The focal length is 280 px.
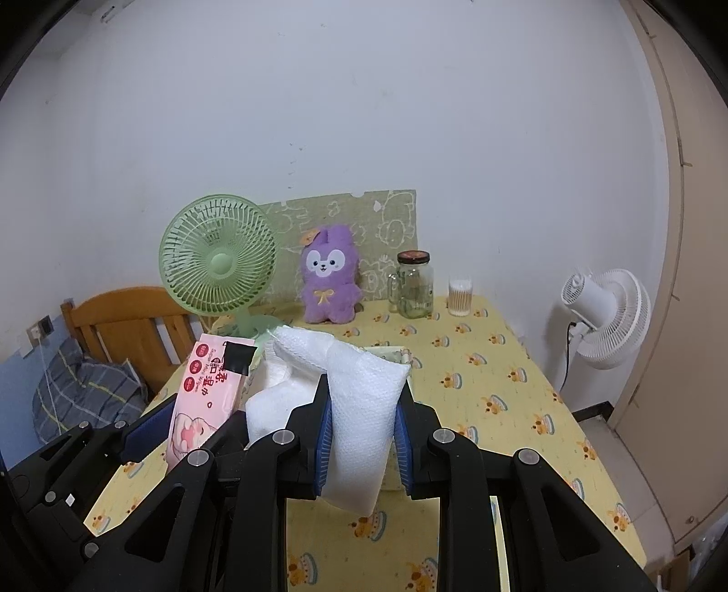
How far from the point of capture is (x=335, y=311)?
621 millimetres

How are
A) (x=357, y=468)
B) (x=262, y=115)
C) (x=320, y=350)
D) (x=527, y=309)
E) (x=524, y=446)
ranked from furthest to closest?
1. (x=527, y=309)
2. (x=262, y=115)
3. (x=524, y=446)
4. (x=320, y=350)
5. (x=357, y=468)

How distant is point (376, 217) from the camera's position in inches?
25.42

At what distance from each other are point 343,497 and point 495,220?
2.340 ft

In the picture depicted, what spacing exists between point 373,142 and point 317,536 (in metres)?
0.72

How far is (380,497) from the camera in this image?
256mm

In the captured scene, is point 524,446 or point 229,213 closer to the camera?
point 524,446

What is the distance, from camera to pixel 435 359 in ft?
1.57

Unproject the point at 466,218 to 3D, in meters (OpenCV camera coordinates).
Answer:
(0.261, -0.233, 0.638)

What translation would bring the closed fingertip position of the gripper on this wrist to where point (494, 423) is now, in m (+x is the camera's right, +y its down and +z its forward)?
(0.177, 0.114, 0.197)

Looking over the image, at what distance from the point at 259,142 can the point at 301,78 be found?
0.20 meters

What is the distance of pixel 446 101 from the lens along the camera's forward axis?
1.681 feet

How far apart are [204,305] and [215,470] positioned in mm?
441

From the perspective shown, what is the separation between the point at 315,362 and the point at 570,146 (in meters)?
0.88

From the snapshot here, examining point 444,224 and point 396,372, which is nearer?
point 396,372

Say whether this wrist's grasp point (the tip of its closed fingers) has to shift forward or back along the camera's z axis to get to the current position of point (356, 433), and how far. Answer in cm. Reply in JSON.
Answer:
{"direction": "back", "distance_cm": 3.2}

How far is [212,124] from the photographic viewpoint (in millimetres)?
526

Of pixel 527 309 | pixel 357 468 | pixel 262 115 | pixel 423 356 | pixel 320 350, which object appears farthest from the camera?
pixel 527 309

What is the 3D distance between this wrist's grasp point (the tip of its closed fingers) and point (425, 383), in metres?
0.32

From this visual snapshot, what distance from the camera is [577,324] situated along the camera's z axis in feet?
1.93

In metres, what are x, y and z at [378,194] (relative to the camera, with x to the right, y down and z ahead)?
(0.039, -0.278, 0.621)

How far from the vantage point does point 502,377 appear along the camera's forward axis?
1.338 ft

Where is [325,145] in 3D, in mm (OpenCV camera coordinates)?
(-86, -390, 569)

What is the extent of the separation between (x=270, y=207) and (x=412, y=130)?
0.39 metres

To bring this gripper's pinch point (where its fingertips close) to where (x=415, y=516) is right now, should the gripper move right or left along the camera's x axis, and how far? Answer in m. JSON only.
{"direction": "right", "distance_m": 0.054}

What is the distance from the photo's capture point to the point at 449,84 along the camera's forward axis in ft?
1.61

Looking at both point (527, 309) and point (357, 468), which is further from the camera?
point (527, 309)
